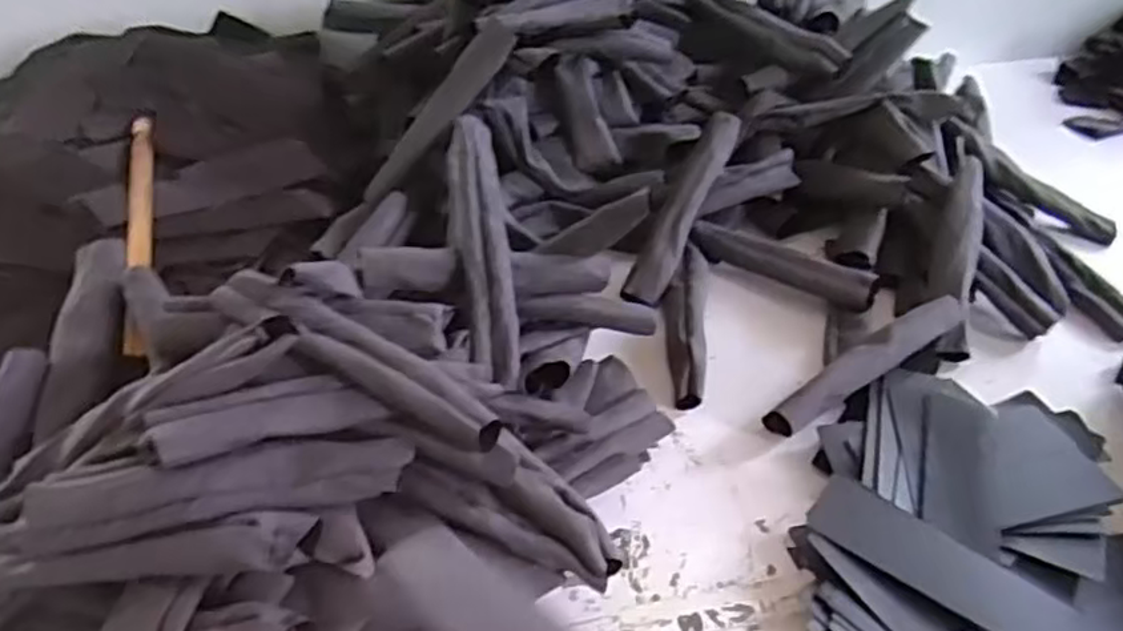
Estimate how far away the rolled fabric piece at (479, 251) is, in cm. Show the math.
Edge pixels: (462, 116), (500, 383)
True size ≈ 18.1 cm
Size in pixels = √((500 - 462)² + (383 - 116)²) = 270 px
Focal length ≈ 830 px
Distance from the camera = focal length · true size / size in pixels = 830 · 18.1 / 270 = 55.6 cm
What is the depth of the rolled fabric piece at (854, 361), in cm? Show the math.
Edge pixels: (766, 428), (958, 300)
True size ≈ 16.8 cm
Size in pixels = √((958 - 766)² + (428 - 300)²) = 231 px
Distance from the camera = focal length · true size / size in pixels = 830 · 16.8 / 231 = 60.4 cm
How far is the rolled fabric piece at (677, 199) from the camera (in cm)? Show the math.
Edge pixels: (729, 113), (637, 302)
True size ≈ 18.0 cm
Size in pixels = √((729 - 637)² + (302 - 113)²) = 210 px
Distance from the camera = focal length · true size / size in pixels = 830 · 18.0 / 210 = 71.1 cm
